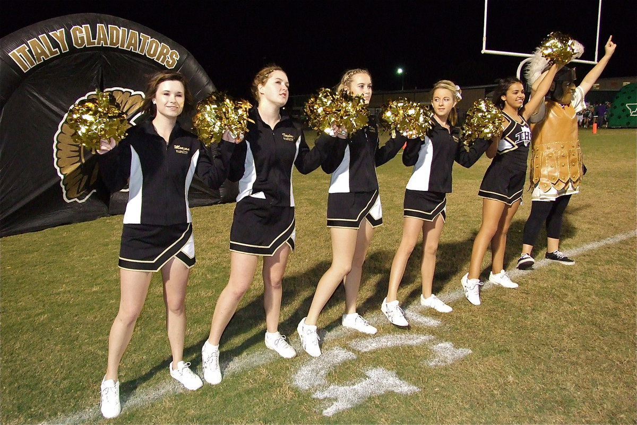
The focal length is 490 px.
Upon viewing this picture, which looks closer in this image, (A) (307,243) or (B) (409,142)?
(B) (409,142)

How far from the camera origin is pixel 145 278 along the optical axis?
2.57 metres

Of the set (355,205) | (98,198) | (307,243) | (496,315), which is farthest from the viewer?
(98,198)

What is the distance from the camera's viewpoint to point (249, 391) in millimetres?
2744

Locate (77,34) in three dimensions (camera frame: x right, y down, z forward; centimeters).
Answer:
(-325, -240, 655)

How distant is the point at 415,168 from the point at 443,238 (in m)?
2.49

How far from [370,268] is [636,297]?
2267 millimetres

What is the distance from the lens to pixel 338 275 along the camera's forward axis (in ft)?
10.4

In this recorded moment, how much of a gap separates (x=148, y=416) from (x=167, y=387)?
28 centimetres

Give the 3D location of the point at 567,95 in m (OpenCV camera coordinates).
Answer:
(2.34, -1.10, 4.55)

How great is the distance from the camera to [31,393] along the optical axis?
2785 millimetres

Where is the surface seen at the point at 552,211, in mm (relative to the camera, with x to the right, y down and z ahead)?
(2424, -14, 5039)

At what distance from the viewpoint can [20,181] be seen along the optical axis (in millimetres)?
6586

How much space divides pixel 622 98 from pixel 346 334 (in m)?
25.3

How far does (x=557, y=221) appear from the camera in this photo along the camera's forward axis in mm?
5004

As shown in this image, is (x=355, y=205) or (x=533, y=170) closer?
(x=355, y=205)

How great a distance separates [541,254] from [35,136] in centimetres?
653

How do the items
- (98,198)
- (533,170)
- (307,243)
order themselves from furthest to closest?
(98,198) > (307,243) > (533,170)

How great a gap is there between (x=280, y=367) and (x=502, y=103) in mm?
2848

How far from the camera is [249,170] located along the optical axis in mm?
2768

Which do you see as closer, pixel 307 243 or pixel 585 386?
pixel 585 386

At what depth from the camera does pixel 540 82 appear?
13.4ft

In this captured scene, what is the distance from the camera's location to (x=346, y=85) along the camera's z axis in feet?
10.1
